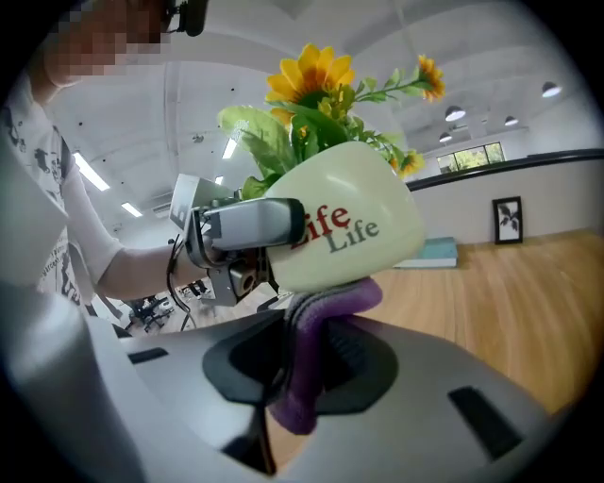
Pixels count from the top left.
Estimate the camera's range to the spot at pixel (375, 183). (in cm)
6.5cm
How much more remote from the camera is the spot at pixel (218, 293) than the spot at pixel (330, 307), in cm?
3.8cm
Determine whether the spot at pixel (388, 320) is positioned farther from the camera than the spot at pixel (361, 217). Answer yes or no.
yes
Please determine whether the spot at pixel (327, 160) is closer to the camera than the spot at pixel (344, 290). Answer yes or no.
yes
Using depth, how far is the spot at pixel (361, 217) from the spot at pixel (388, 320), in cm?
32.2cm
